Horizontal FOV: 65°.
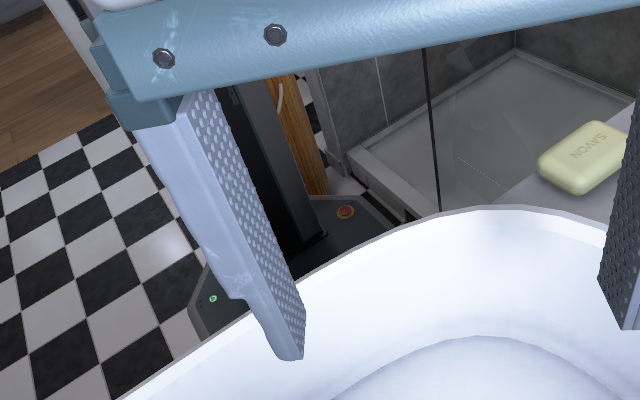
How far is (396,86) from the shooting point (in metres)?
1.678

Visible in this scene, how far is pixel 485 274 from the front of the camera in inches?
12.26

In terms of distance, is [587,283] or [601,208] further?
[601,208]

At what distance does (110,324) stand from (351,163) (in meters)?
0.949

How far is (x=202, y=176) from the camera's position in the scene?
0.456 ft

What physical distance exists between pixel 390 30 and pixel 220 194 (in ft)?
0.230

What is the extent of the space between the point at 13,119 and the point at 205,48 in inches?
122.82

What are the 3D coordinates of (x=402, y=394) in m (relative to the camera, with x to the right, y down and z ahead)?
(0.056, 0.131, 0.338)

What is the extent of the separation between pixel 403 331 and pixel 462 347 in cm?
4.4

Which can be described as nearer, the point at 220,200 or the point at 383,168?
the point at 220,200

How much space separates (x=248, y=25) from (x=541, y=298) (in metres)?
0.277

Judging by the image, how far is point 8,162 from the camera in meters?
2.432

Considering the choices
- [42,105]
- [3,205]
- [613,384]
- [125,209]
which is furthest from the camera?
[42,105]

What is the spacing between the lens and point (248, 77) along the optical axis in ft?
0.348

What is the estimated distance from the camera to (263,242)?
17.4 cm

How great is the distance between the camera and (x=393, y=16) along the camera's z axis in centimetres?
9.6

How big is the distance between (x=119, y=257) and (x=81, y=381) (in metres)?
0.457

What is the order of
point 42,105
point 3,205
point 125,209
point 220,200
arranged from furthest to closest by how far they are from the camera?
point 42,105 → point 3,205 → point 125,209 → point 220,200

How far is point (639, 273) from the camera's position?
16.1 centimetres

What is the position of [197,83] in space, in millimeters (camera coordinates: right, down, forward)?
(-26, -25, 107)

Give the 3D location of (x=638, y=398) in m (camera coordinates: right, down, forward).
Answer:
(0.188, 0.117, 0.297)

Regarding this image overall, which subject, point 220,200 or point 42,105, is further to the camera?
point 42,105

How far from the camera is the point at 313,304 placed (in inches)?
11.26
